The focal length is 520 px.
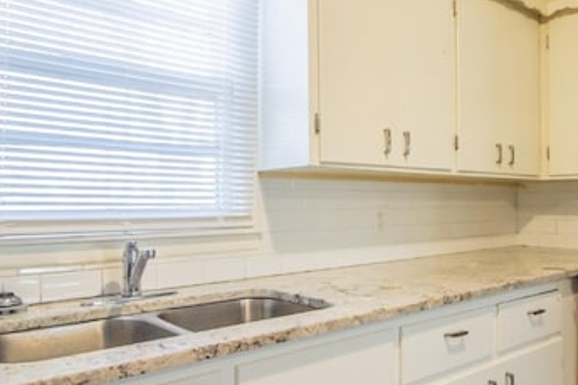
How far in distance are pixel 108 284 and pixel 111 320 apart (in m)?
0.19

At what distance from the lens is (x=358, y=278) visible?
74.4 inches

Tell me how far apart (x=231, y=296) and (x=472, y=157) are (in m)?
1.22

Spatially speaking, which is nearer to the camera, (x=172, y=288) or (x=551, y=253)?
(x=172, y=288)

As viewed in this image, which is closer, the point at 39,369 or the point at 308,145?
the point at 39,369

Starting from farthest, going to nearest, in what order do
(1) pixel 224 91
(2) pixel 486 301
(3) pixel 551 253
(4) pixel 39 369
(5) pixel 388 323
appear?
(3) pixel 551 253 > (1) pixel 224 91 > (2) pixel 486 301 > (5) pixel 388 323 > (4) pixel 39 369

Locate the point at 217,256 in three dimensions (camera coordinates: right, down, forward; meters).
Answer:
(-0.24, 0.23, 1.88)

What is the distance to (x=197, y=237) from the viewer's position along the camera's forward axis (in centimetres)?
185

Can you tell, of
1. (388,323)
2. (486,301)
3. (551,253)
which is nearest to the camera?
(388,323)

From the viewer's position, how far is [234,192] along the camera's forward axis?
6.44ft

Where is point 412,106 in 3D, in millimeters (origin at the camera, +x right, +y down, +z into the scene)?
(487, -333, 1988)

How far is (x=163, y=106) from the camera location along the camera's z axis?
1.84 metres

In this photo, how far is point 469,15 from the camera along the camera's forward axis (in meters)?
2.22

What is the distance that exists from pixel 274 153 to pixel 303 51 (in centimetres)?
37

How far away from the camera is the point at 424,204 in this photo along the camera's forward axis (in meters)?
2.50

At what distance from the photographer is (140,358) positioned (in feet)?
3.27

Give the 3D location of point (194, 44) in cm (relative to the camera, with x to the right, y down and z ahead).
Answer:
(-32, -51, 189)

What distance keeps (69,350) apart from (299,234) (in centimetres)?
93

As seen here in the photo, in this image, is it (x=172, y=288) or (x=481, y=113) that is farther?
(x=481, y=113)

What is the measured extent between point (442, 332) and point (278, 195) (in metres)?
0.84

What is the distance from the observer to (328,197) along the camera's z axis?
85.5 inches

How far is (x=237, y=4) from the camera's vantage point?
1998 mm

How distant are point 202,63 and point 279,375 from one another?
117cm
